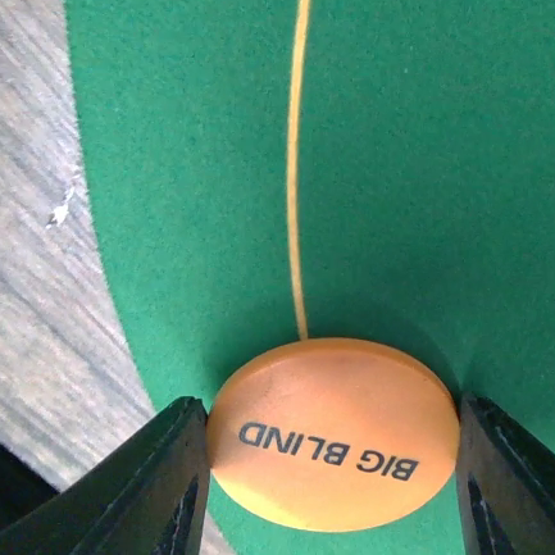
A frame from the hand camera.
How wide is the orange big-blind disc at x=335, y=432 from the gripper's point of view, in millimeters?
47 millimeters
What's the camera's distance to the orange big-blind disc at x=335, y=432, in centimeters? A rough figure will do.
9 centimeters
